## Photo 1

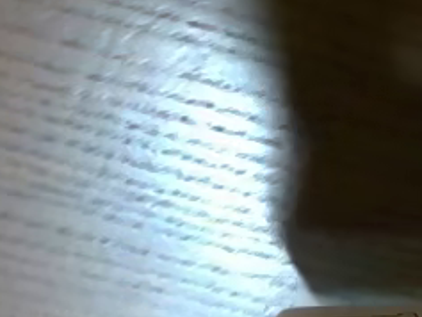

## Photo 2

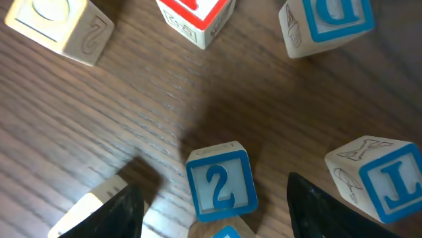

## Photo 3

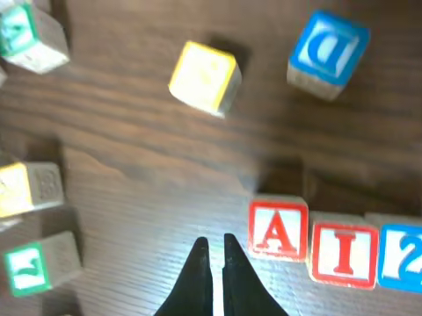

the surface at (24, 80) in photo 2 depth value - 0.129 m
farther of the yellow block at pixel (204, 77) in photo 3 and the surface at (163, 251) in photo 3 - the surface at (163, 251) in photo 3
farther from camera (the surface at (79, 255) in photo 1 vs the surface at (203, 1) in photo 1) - the surface at (79, 255) in photo 1
